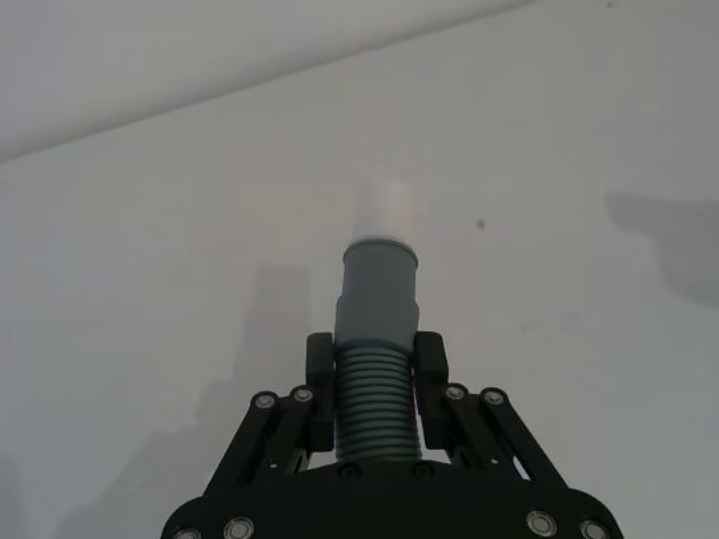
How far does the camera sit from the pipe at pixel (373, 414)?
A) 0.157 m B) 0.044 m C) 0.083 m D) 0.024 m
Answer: A
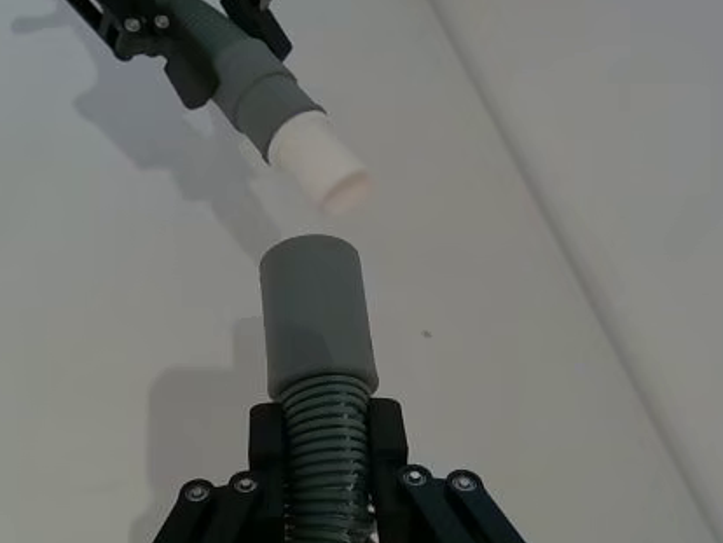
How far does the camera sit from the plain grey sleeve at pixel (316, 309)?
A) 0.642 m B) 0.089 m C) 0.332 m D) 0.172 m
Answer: D
